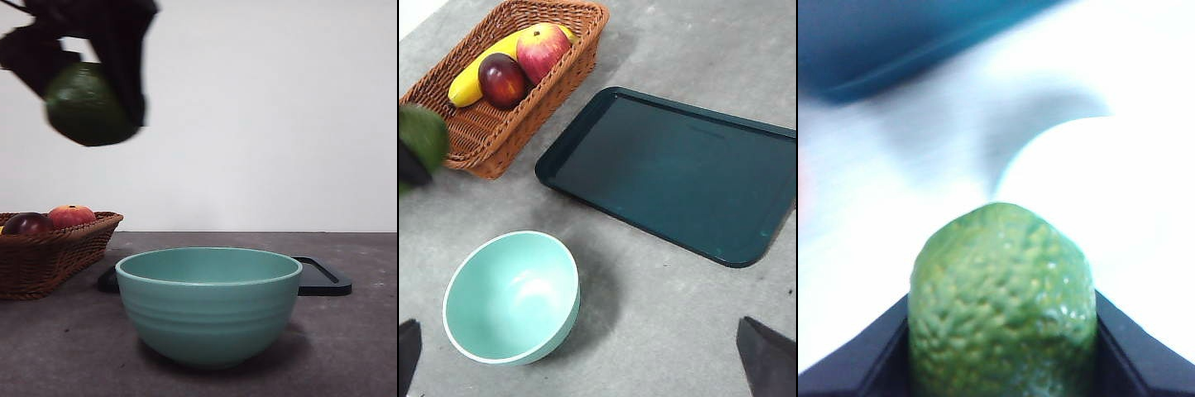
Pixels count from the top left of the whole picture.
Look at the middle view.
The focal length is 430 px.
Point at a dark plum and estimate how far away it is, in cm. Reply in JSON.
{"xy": [501, 80], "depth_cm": 53.6}
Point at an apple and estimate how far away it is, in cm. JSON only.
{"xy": [543, 51], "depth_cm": 52.6}
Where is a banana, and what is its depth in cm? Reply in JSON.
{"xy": [471, 75], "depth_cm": 56.9}
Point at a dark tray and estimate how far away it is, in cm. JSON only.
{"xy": [677, 172], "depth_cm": 44.8}
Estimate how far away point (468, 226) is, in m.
0.493
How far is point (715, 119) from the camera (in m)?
0.474
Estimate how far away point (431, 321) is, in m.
0.435
